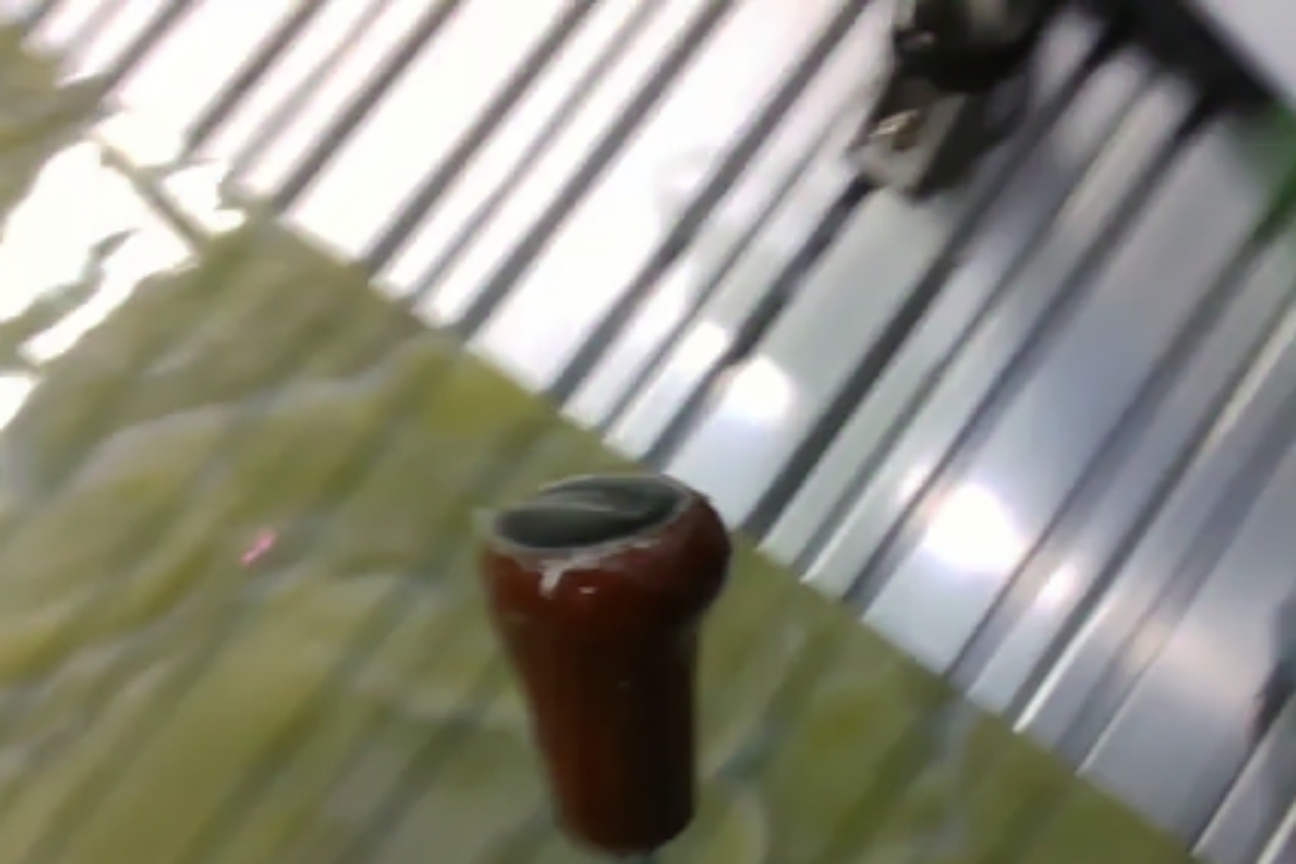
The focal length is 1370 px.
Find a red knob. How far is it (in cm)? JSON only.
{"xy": [603, 561], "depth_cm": 22.6}
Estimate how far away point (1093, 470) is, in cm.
44.6
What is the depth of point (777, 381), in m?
0.456
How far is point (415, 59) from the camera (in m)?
0.488
